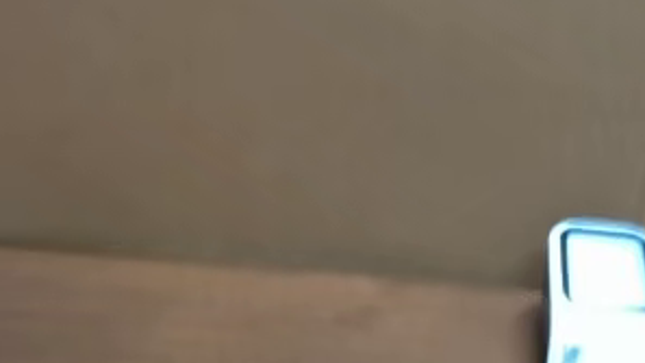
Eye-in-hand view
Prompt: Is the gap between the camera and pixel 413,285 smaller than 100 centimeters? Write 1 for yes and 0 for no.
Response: 1

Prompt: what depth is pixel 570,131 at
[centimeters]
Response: Somewhere near 58 centimeters.

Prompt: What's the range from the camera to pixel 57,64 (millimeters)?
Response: Maybe 685 millimeters.

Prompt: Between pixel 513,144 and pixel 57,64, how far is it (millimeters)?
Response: Somewhere around 413 millimeters.

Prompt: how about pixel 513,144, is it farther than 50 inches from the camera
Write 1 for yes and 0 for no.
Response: 0

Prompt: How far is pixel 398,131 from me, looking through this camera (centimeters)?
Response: 62 centimeters or so.

